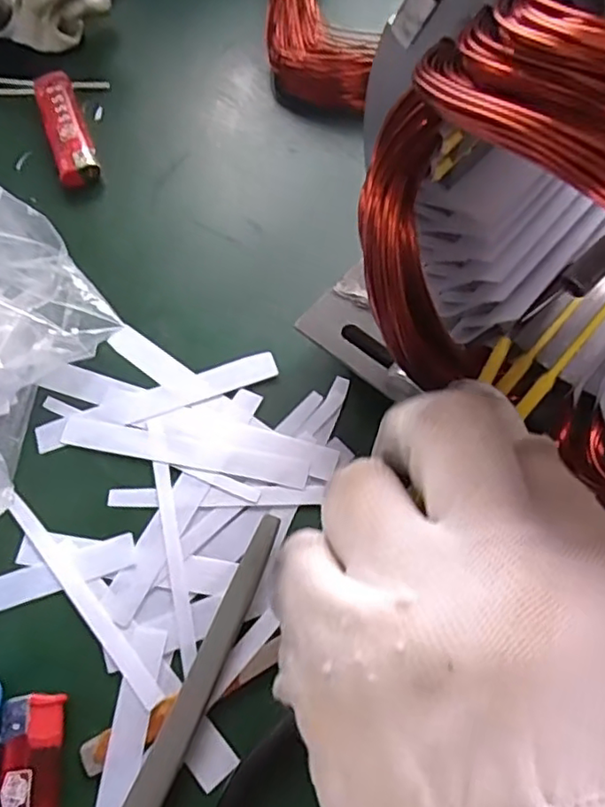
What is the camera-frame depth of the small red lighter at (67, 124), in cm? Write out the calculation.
Edge pixels: (49, 73), (84, 188)
Actual size across the line of sight ≈ 6.7 cm
Size in pixels = sqrt((84 - 49)^2 + (188 - 73)^2) = 120 px
Focal length ≈ 620 px
Depth = focal length * actual size / size in pixels = 620 * 6.7 / 120 = 34.6 cm
